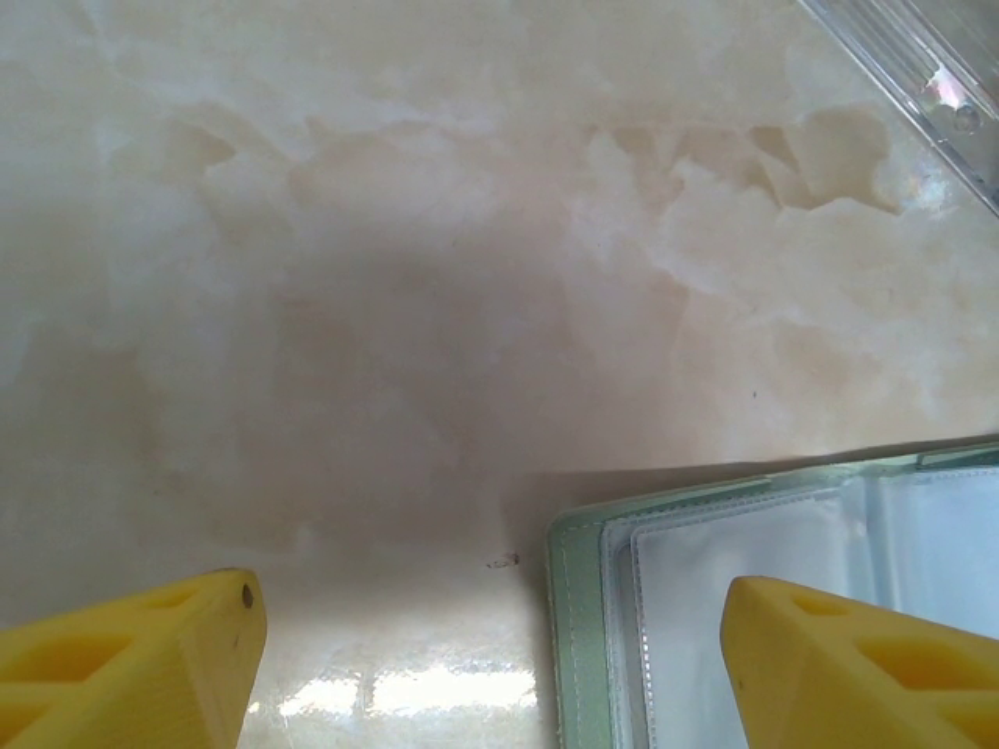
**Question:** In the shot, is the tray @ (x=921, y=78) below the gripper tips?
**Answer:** No.

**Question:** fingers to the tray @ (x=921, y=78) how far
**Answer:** Approximately 17.4 centimeters.

